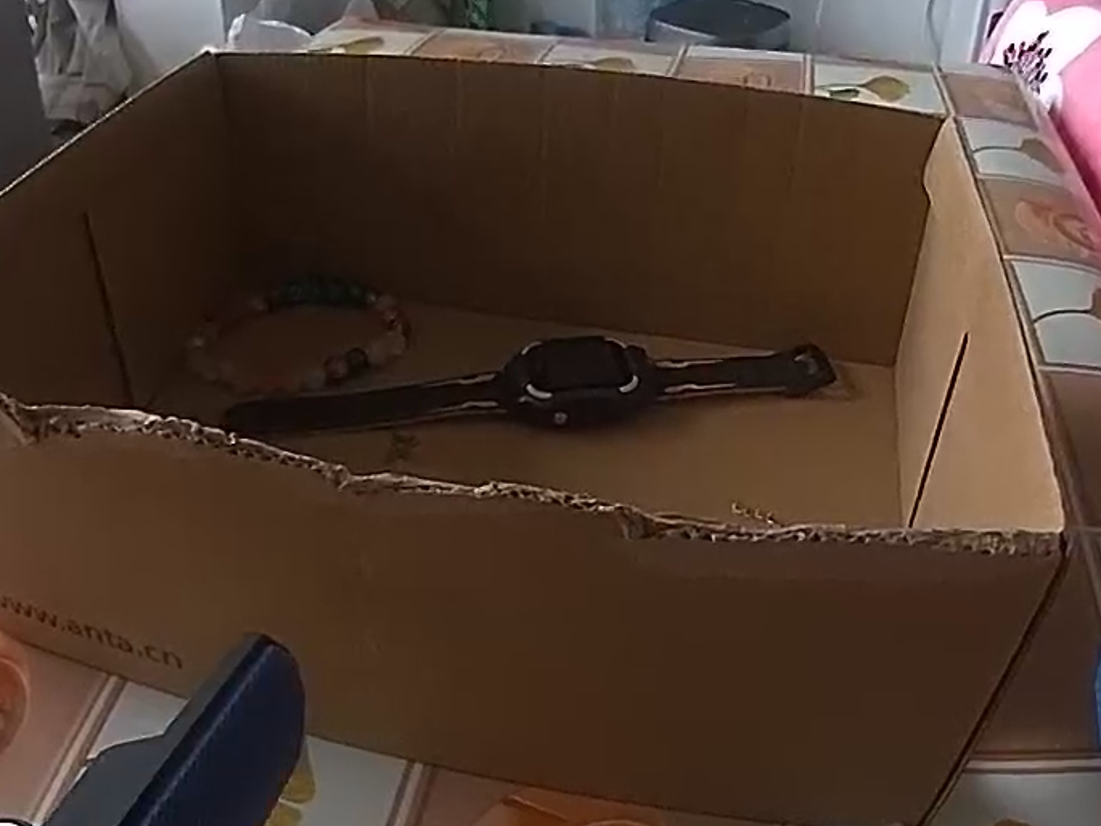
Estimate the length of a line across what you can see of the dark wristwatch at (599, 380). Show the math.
Real size: about 23.5 cm
Edge pixels: (226, 411), (830, 361)
Apparent size = sqrt((830 - 226)^2 + (411 - 361)^2) = 606 px
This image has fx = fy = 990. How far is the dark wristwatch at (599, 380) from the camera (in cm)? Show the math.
Depth = focal length * real size / apparent size = 990 * 23.5 / 606 = 38.4 cm
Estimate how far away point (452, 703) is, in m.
0.219
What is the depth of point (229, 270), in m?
0.398
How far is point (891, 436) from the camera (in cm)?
36.7
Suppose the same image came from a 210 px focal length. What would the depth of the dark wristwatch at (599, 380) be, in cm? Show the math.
Depth = focal length * real size / apparent size = 210 * 23.5 / 606 = 8.1 cm
